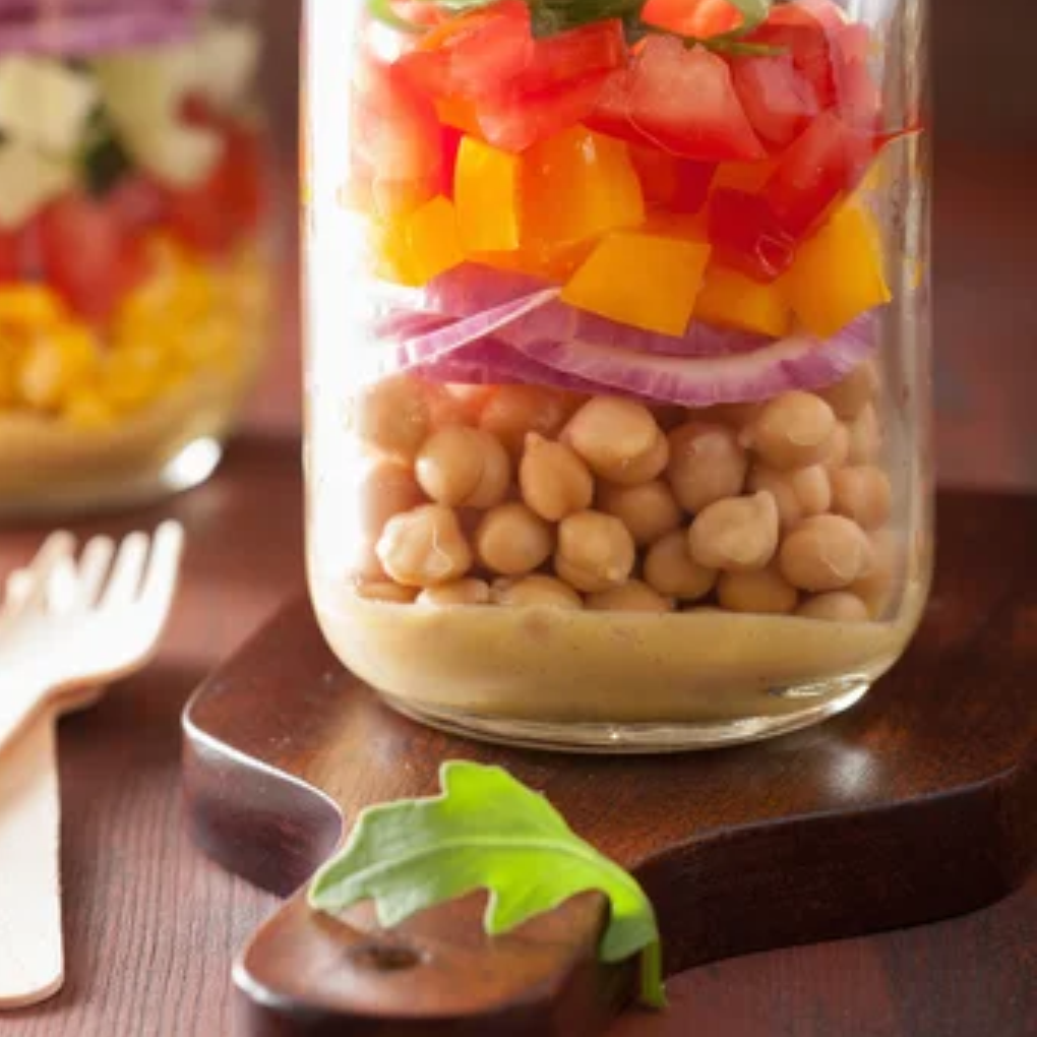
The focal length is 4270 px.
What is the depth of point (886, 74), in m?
0.568
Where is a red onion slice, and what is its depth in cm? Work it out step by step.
Position in the image: (684, 373)
Opposite edges: (501, 333), (852, 367)
Span in the image = sqrt((852 - 501)^2 + (367 - 333)^2) = 353 px
Actual span: about 4.5 cm
Distance = focal length * actual span / span in the image = 4270 * 4.5 / 353 = 54.4 cm
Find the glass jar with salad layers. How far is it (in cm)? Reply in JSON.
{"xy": [617, 193], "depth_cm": 54.3}
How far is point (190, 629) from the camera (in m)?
0.657
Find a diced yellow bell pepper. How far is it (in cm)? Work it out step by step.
Position in the image: (642, 282)
Opposite edges: (565, 285), (706, 269)
Span in the image = sqrt((706 - 565)^2 + (285 - 269)^2) = 142 px
Actual span: about 1.8 cm
Distance = focal length * actual span / span in the image = 4270 * 1.8 / 142 = 54.1 cm
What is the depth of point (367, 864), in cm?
51.3
